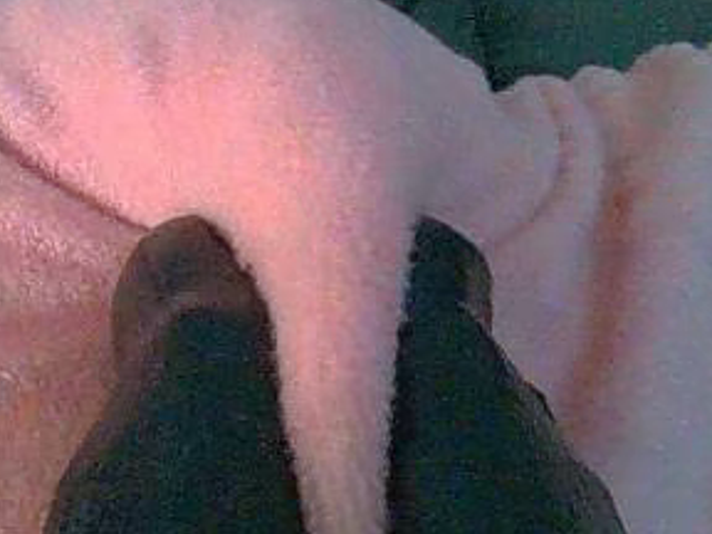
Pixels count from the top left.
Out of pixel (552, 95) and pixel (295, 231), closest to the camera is pixel (295, 231).
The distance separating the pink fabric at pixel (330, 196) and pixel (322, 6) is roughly 3 centimetres.
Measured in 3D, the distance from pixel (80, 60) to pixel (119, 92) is 1 centimetre.
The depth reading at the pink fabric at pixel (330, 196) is 8 centimetres.
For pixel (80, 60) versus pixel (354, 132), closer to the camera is pixel (354, 132).
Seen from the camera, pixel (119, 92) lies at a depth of 11 centimetres.
